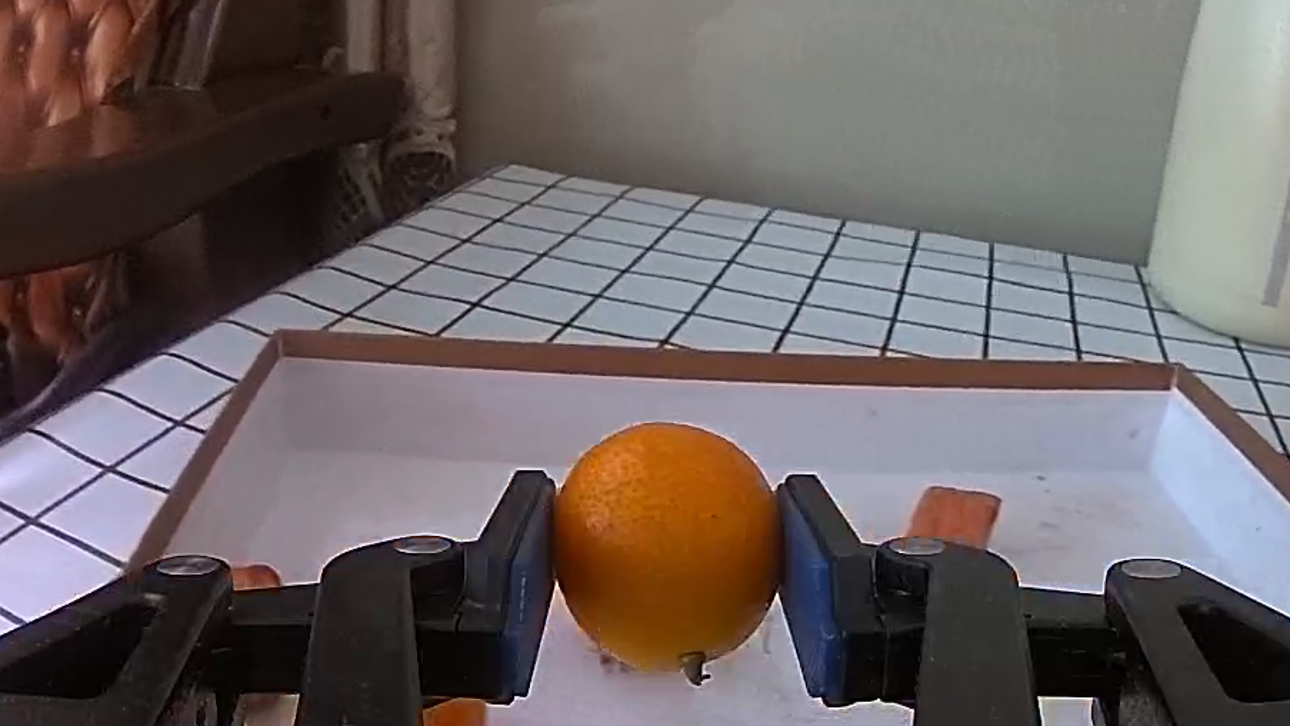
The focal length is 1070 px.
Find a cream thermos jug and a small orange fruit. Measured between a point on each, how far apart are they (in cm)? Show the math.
Cream thermos jug: pixel (1283, 136), depth ≈ 48.1 cm
Small orange fruit: pixel (665, 522), depth ≈ 13.2 cm
Gap across the image ≈ 32.8 cm
Depth gap = 48.1 - 13.2 = 34.9 cm
Total distance = √(gap across the image² + depth gap²) = √(32.8² + 34.9²) = 47.9 cm
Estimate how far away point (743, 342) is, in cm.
48.3
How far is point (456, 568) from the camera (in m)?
0.106
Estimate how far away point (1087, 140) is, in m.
0.648
